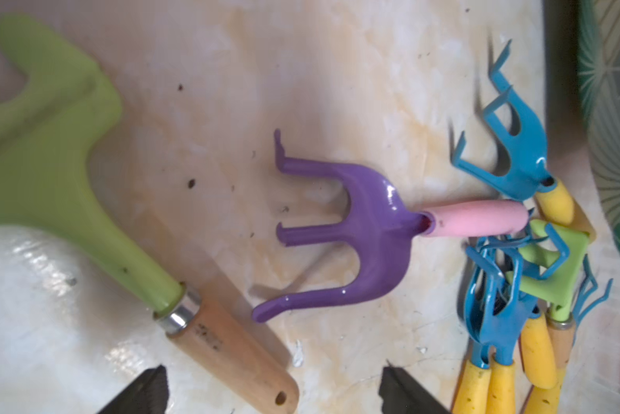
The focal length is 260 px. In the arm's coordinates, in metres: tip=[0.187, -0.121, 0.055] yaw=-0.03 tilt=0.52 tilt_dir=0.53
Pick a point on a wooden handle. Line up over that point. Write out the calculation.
Wooden handle: at (237, 358)
Spot straight below the gripper: (245, 340)
Gap right in the image ≈ -0.005 m
Gap up in the image ≈ -0.006 m
Image right, in the arm's axes = (cos(yaw), sin(yaw)) = (cos(-0.03), sin(-0.03)) = (1.000, -0.030)
Image up, in the arm's axes = (-sin(yaw), cos(yaw)) = (0.030, 1.000)
Move = gap right × image right + gap up × image up = -0.005 × (1.000, -0.030) + (-0.006) × (0.030, 1.000) = (-0.005, -0.006) m
Target = tip + move = (0.187, -0.121) + (-0.005, -0.006) = (0.182, -0.127) m
Length of the move = √((-0.005)² + (-0.006)²) = 0.008 m
Lined up before moving (within 0.02 m)? 0.008 < 0.02, so yes
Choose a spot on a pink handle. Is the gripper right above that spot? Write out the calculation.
Pink handle: at (476, 219)
Spot straight below the gripper: (245, 340)
Gap right in the image ≈ 0.163 m
Gap up in the image ≈ 0.041 m
Image right, in the arm's axes = (cos(yaw), sin(yaw)) = (cos(-0.03), sin(-0.03)) = (1.000, -0.030)
Image up, in the arm's axes = (-sin(yaw), cos(yaw)) = (0.030, 1.000)
Move = gap right × image right + gap up × image up = 0.163 × (1.000, -0.030) + 0.041 × (0.030, 1.000) = (0.164, 0.036) m
Target = tip + move = (0.187, -0.121) + (0.164, 0.036) = (0.351, -0.085) m
Length of the move = √(0.164² + 0.036²) = 0.168 m
Lined up (within 0.02 m)? 0.168 ≥ 0.02, so no
